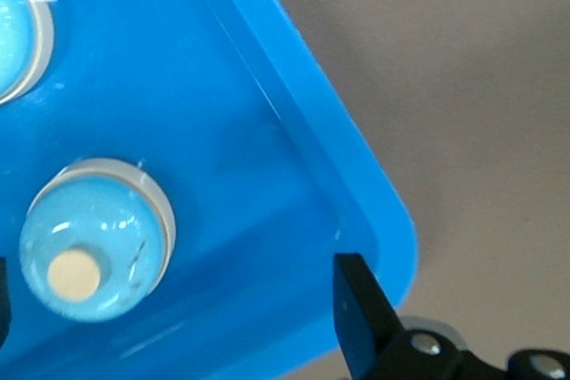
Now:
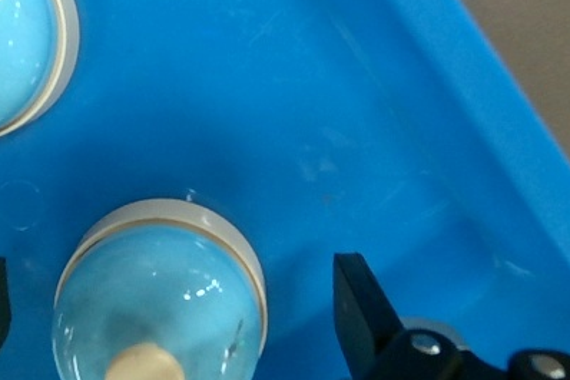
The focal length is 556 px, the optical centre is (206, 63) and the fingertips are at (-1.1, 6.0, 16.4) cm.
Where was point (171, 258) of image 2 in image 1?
[104, 198]
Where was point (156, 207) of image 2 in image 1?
[99, 163]
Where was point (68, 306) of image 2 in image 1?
[32, 223]
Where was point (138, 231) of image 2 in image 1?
[84, 179]
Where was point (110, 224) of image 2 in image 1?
[68, 173]
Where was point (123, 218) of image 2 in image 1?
[77, 169]
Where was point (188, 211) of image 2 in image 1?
[119, 167]
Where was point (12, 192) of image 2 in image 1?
[4, 145]
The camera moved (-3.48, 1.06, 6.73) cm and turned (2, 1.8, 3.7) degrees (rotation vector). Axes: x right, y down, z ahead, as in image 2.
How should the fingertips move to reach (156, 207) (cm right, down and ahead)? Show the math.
Match in image 1: (99, 163)
Lens distortion: small
Corrected for the turn = (99, 163) rotated by (-2, -1.8, -3.7) degrees = (87, 191)
Parallax in x = 87 - 156 = -69 px
Pixels from centre = 87 - 206 = -119 px
Depth = (focal length * move right - pixels from centre * move ahead) / parallax = (556 * (-3.48) - (-119) * 6.73) / (-69) = (-1934.88 - (-800.87)) / (-69) = -1134.01 / (-69) = 16.4 cm
Right of the camera = (x - centre x) * depth / focal length = (156 - 206) * 16.4 / 556 = -1.5 cm
Down from the camera = (y - centre y) * depth / focal length = (207 - 63) * 16.4 / 556 = 4.2 cm
Offset = (right, down, depth) - fingertips = (-1.5, 4.2, 16.4) - (-1.1, 6.0, 16.4) = (-0.4, -1.8, 0.0) cm
If I closed now, would that point be between the fingertips? maybe
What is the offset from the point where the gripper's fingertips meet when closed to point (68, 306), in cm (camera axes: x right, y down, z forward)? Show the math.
Match in image 1: (32, 223)
Lens distortion: small
Corrected for the turn = (32, 223) rotated by (-2, -1.8, -3.7) degrees = (22, 258)
Parallax in y = 258 - 306 = -48 px
Pixels from centre = 258 - 63 = 195 px
Depth = (focal length * move down - pixels from centre * move ahead) / parallax = (556 * 1.06 - 195 * 6.73) / (-48) = (589.36 - 1312.35) / (-48) = -722.99 / (-48) = 15.1 cm
Right of the camera = (x - centre x) * depth / focal length = (68 - 206) * 15.1 / 556 = -3.7 cm
Down from the camera = (y - centre y) * depth / focal length = (306 - 63) * 15.1 / 556 = 6.6 cm
Offset = (right, down, depth) - fingertips = (-3.7, 6.6, 15.1) - (-1.1, 6.0, 16.4) = (-2.6, 0.6, -1.3) cm
If I closed now, would that point be between the fingertips? maybe
